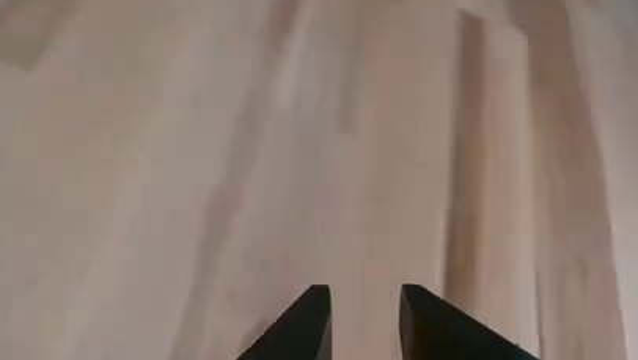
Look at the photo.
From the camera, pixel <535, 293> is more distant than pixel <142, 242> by 31 mm.
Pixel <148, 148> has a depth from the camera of 201 mm.
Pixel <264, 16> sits 253 mm from the camera.
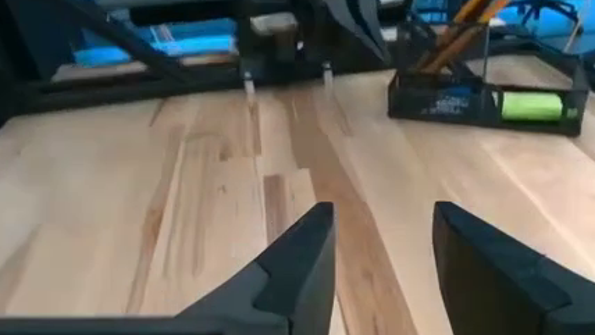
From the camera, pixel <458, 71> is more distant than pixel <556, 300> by 435 mm.
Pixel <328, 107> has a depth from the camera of 538 mm.
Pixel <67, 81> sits 638 mm from the camera.
